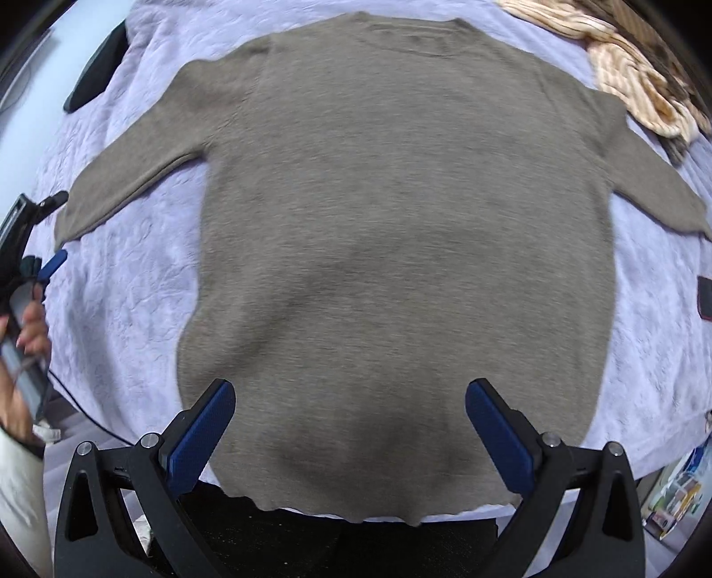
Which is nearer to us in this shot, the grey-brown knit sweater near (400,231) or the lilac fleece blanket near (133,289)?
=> grey-brown knit sweater
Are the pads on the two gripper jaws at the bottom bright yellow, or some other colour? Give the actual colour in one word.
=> Blue
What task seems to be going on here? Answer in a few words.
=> Folding or laying out clothing
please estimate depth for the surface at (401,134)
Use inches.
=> 7
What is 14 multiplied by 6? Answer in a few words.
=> It is 84
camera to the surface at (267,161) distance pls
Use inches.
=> 8
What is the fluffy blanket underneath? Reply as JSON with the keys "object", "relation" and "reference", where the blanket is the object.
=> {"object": "fluffy blanket", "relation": "under", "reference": "sweater"}
